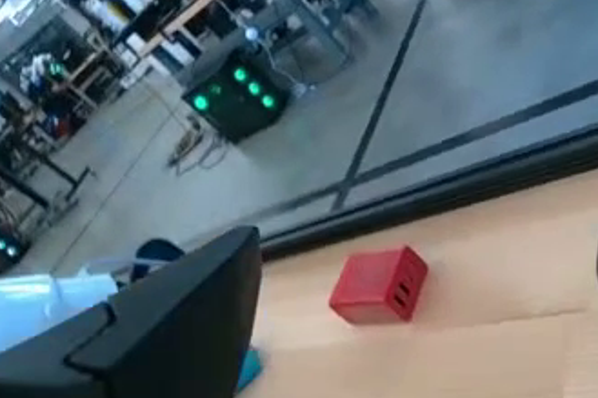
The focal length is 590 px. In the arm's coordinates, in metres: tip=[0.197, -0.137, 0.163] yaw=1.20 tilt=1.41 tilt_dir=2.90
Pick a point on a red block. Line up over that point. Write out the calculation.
Red block: at (380, 278)
Going straight down, the gripper lands: below the picture
Offset right in the picture ≈ -0.143 m
Offset up in the picture ≈ 0.204 m
Picture right, in the arm's axes = (cos(yaw), sin(yaw)) = (cos(1.20), sin(1.20)) = (0.362, 0.932)
Picture up, in the arm's axes = (-sin(yaw), cos(yaw)) = (-0.932, 0.362)
Move = offset right * picture right + offset up * picture up = -0.143 * (0.362, 0.932) + 0.204 * (-0.932, 0.362) = (-0.242, -0.059) m
Goal = tip + move = (0.197, -0.137) + (-0.242, -0.059) = (-0.045, -0.196) m
Length of the move = sqrt((-0.242)^2 + (-0.059)^2) = 0.249 m
Lined up to begin with (within 0.02 m)? 0.249 >= 0.02, so no
